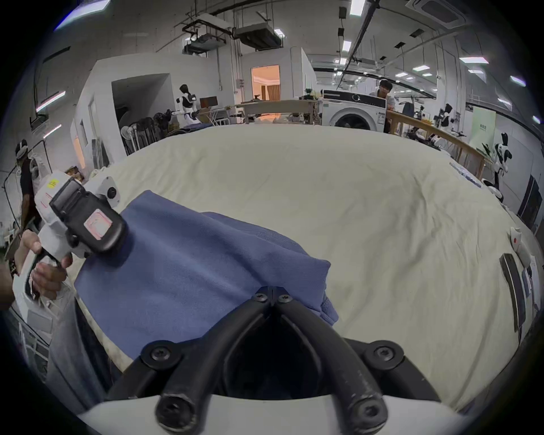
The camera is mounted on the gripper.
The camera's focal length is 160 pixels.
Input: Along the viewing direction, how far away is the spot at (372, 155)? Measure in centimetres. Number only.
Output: 37
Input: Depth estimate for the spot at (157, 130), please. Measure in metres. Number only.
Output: 3.43
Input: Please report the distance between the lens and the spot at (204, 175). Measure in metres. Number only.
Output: 0.31
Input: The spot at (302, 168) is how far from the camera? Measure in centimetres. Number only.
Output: 30
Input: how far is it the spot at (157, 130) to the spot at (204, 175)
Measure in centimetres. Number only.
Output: 507
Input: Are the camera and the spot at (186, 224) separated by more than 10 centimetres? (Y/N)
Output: Y
